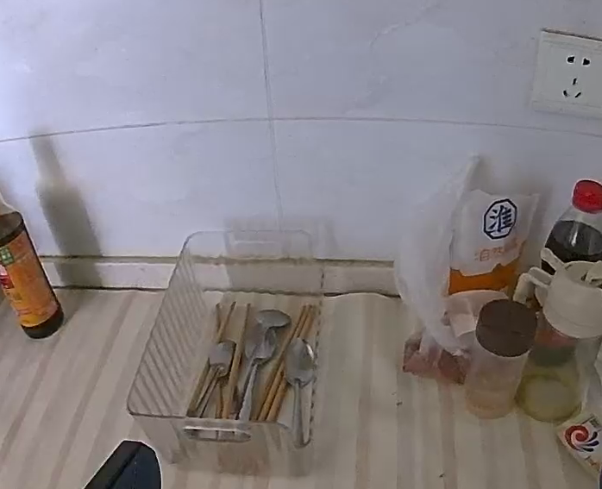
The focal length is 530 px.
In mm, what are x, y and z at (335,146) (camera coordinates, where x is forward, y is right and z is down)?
(556, 34, -104)

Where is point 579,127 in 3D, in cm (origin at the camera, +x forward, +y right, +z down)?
(49.2, 28.4, -12.9)

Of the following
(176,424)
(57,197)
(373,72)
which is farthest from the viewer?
(57,197)

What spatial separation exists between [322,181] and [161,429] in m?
0.312

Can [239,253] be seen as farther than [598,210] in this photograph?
Yes

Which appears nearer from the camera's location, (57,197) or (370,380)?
(370,380)

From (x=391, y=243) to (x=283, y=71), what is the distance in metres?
0.240

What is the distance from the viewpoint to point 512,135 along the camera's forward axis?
1.688ft

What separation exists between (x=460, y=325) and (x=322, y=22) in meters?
0.325

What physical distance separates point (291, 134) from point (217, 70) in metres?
0.105

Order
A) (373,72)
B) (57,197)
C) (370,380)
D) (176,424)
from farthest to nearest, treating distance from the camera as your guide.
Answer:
1. (57,197)
2. (370,380)
3. (373,72)
4. (176,424)

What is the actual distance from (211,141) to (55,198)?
0.795 feet

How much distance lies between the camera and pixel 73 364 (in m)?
0.605

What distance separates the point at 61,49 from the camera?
52.0cm

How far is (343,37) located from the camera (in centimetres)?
48.3

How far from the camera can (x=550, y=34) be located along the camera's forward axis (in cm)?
43.9

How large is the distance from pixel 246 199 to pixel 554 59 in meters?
0.368

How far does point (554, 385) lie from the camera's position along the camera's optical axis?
51.0cm

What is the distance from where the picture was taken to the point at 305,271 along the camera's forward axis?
65.2cm

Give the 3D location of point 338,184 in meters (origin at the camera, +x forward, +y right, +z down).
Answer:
(0.586, 0.041, -0.066)

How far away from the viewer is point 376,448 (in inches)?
19.19

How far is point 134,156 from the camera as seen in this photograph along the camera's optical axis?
1.957 ft
